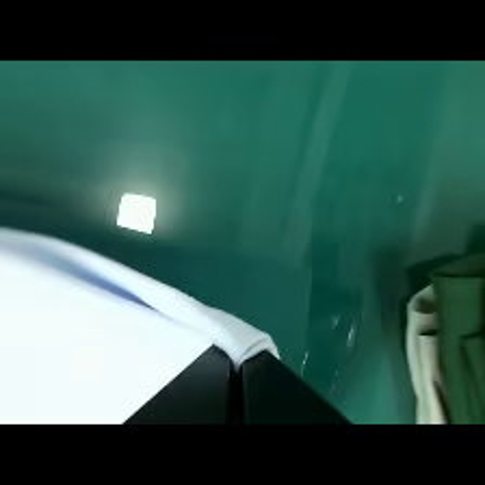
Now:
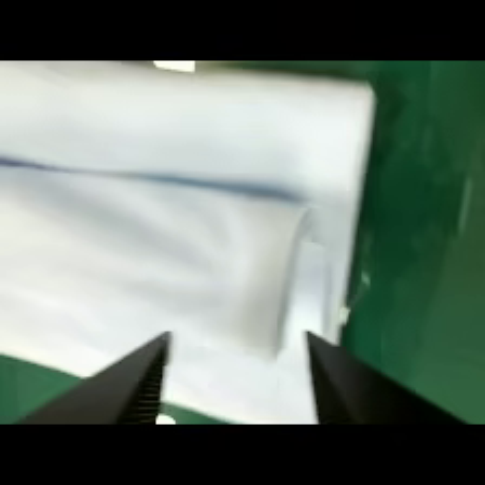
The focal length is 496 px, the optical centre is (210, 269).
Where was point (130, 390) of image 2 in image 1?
on the gripper
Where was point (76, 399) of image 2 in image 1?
on the gripper
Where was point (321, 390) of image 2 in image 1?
on the gripper
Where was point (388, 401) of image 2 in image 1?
on the gripper
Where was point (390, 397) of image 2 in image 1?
on the gripper
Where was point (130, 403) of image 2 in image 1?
on the gripper
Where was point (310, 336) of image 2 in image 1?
on the gripper
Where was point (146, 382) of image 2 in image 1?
on the gripper
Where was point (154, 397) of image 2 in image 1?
on the gripper
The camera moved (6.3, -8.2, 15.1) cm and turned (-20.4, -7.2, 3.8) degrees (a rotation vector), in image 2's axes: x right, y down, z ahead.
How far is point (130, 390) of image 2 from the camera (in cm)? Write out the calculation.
In image 1: it moves with the camera, so can't triangulate
Depth by eye ≈ 12.6 cm
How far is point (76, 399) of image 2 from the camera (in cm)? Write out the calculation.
In image 1: it moves with the camera, so can't triangulate
Depth by eye ≈ 11.7 cm
